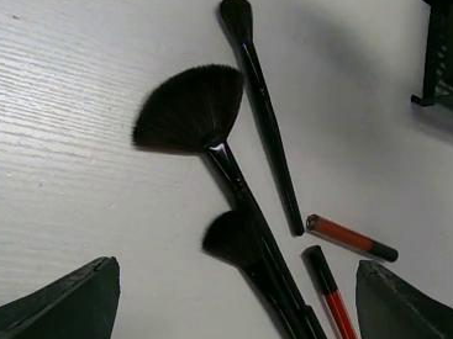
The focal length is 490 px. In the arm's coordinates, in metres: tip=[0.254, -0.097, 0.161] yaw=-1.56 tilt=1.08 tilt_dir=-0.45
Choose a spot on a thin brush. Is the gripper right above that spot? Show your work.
Thin brush: pixel (230, 238)
Where the gripper would land: (72, 250)
Gap right in the image ~ 0.099 m
Gap up in the image ~ 0.006 m
Image right, in the arm's axes = (cos(yaw), sin(yaw)) = (cos(-1.56), sin(-1.56)) = (0.011, -1.000)
Image up, in the arm's axes = (-sin(yaw), cos(yaw)) = (1.000, 0.011)
Move = gap right * image right + gap up * image up = 0.099 * (0.011, -1.000) + 0.006 * (1.000, 0.011) = (0.007, -0.099) m
New position = tip + move = (0.254, -0.097) + (0.007, -0.099) = (0.261, -0.196) m
Length of the move = sqrt(0.007**2 + (-0.099)**2) = 0.099 m
Lined up (within 0.02 m)? 0.099 >= 0.02, so no
